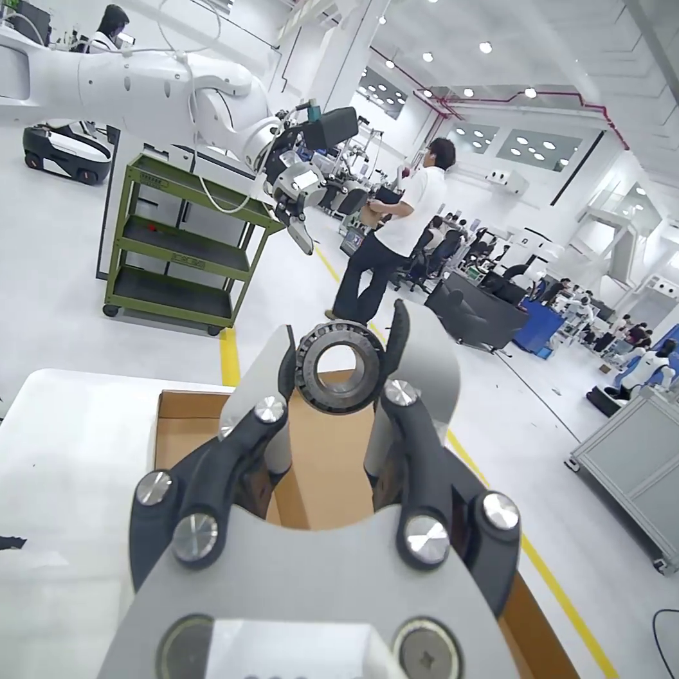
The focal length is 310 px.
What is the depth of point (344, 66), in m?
4.568
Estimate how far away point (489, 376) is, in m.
3.125
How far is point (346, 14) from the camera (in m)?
4.265
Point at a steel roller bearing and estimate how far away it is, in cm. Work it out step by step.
Location: (348, 397)
Edges: (337, 414), (341, 321)
Size in pixels = √((341 - 337)² + (414 - 321)²) = 93 px
Real size ≈ 3.7 cm
Depth = focal length · real size / size in pixels = 310 · 3.7 / 93 = 12.3 cm
